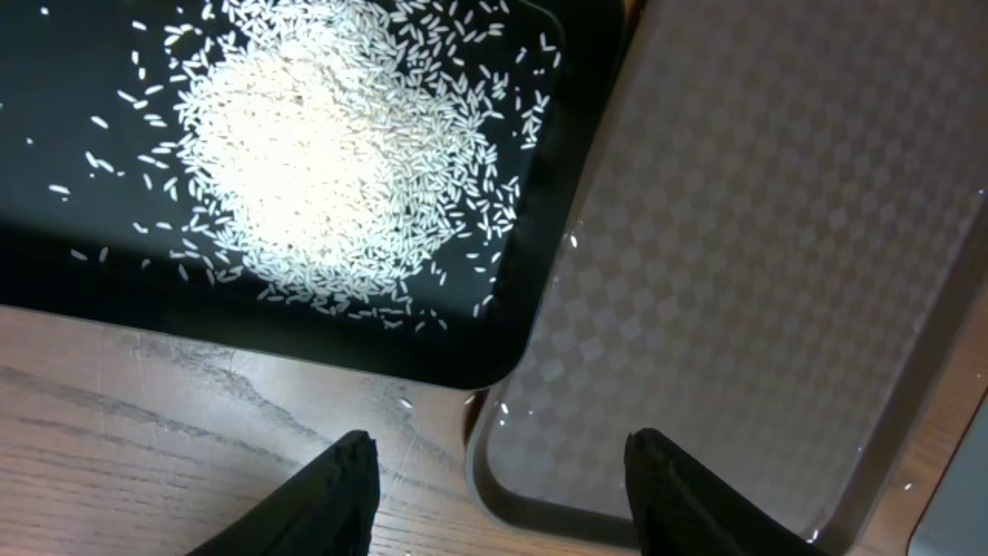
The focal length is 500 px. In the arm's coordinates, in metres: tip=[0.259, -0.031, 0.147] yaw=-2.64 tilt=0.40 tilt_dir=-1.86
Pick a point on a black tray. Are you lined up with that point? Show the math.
Black tray: at (67, 68)
Spot straight below the gripper: (403, 293)
Offset right in the image ~ -0.125 m
Offset up in the image ~ 0.095 m
Image right, in the arm's axes = (cos(yaw), sin(yaw)) = (cos(-2.64), sin(-2.64)) = (-0.877, -0.481)
Image up, in the arm's axes = (-sin(yaw), cos(yaw)) = (0.481, -0.877)
Move = offset right * image right + offset up * image up = -0.125 * (-0.877, -0.481) + 0.095 * (0.481, -0.877) = (0.155, -0.023) m
New position = tip + move = (0.259, -0.031) + (0.155, -0.023) = (0.414, -0.054) m
Length of the move = sqrt(0.155**2 + (-0.023)**2) = 0.157 m
Lined up (within 0.02 m)? 0.157 >= 0.02, so no
